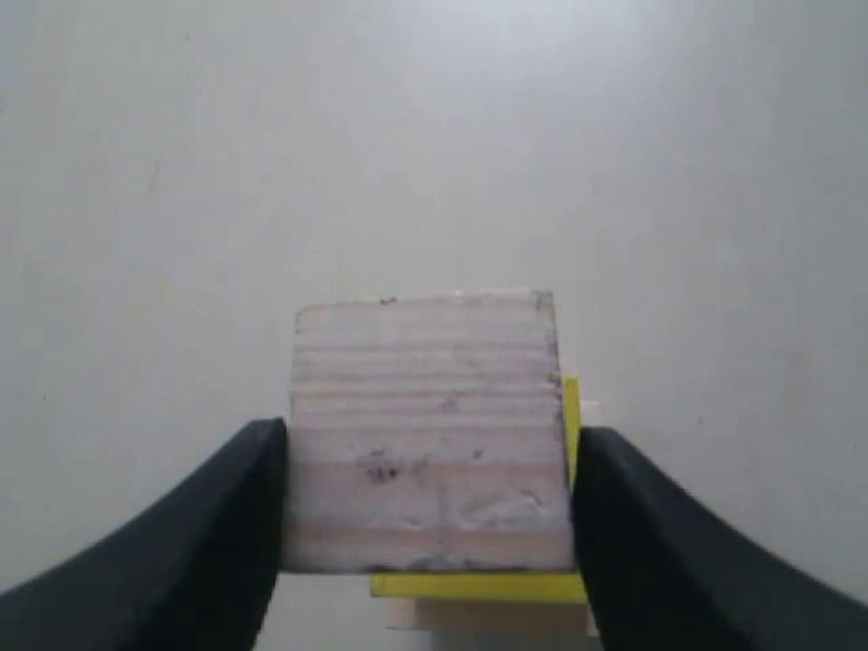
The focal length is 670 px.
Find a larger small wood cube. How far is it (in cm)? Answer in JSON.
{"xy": [429, 450], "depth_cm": 11.3}
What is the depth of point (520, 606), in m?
0.224
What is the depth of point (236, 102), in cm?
45.4
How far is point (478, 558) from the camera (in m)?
0.106
